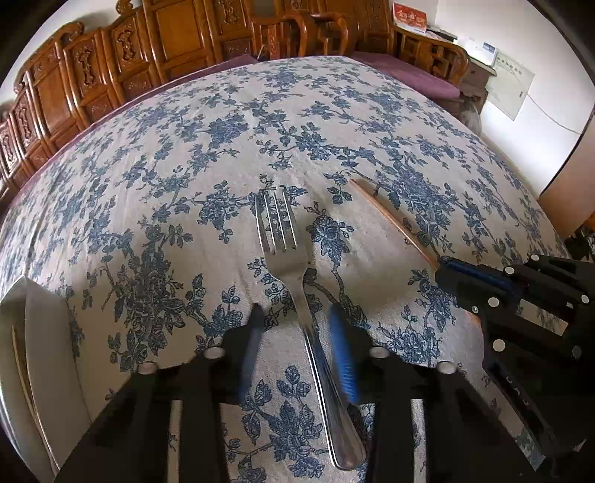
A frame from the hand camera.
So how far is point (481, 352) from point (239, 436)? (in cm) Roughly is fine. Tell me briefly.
Approximately 16 centimeters.
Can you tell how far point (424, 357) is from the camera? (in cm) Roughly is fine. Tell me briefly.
Its depth is about 11 centimeters.
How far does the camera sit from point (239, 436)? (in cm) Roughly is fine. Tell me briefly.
9 centimeters, roughly.
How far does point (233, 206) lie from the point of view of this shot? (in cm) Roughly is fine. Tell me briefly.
I'd say 17 centimeters.
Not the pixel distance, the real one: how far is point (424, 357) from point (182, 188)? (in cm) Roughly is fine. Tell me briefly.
Just about 22 centimeters.
